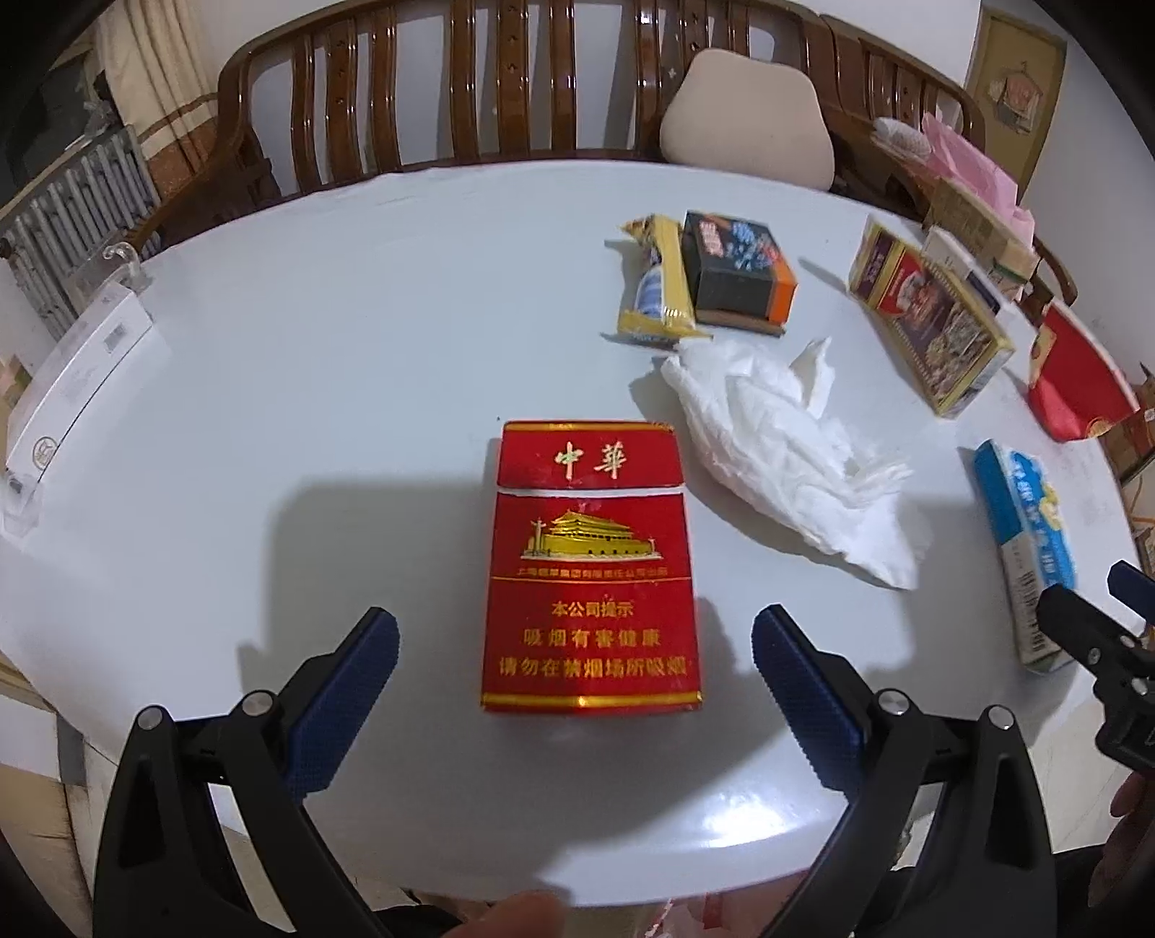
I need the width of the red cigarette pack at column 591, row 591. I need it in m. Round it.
Approx. 0.05 m.
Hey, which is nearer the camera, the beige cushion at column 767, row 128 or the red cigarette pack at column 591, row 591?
The red cigarette pack.
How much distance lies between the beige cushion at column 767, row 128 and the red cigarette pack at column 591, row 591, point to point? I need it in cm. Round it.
Approx. 109 cm.
